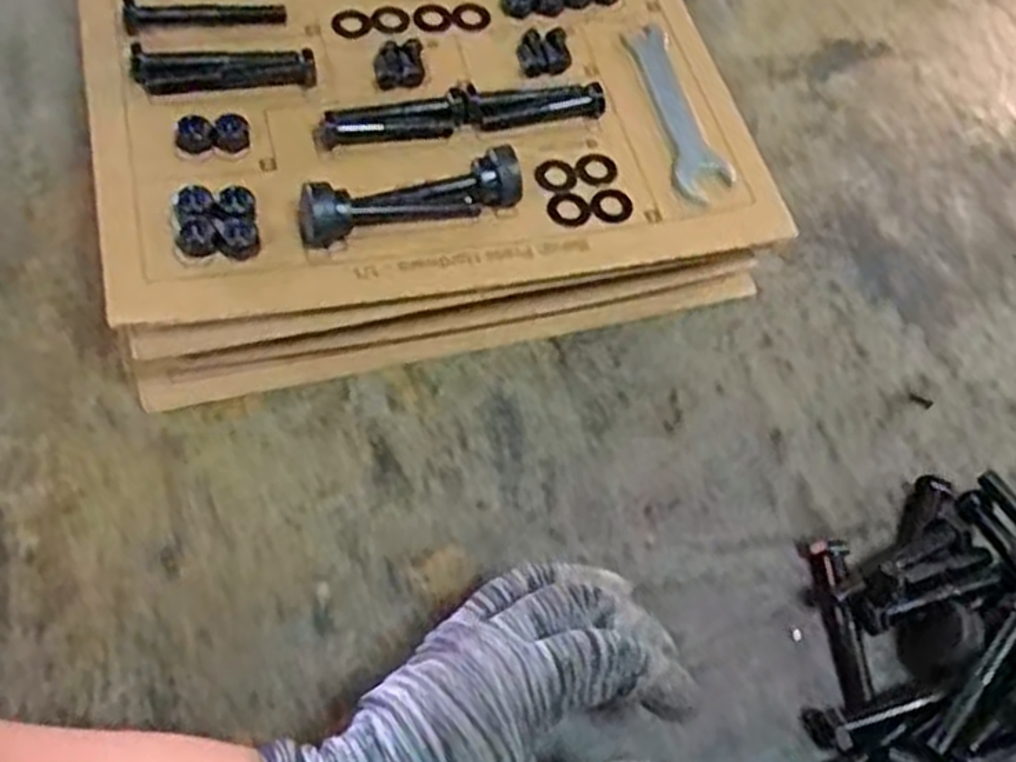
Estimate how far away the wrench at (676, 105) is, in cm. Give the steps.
Edges: (624, 33), (709, 203)
Physical size across the line of sight ≈ 9.3 cm
Size in the image = √((709 - 624)² + (203 - 33)²) = 190 px
Focal length ≈ 1020 px
Depth = focal length × physical size / size in the image = 1020 × 9.3 / 190 = 49.9 cm
